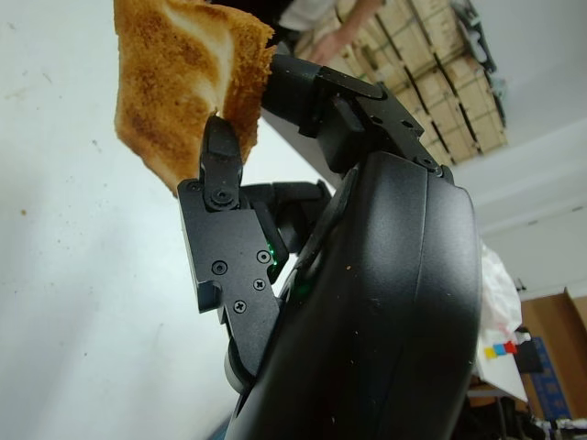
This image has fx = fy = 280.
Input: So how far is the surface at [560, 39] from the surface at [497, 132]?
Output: About 0.91 m.
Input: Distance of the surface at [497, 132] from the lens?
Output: 2.89 m.
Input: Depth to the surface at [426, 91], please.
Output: About 2.77 m from the camera.
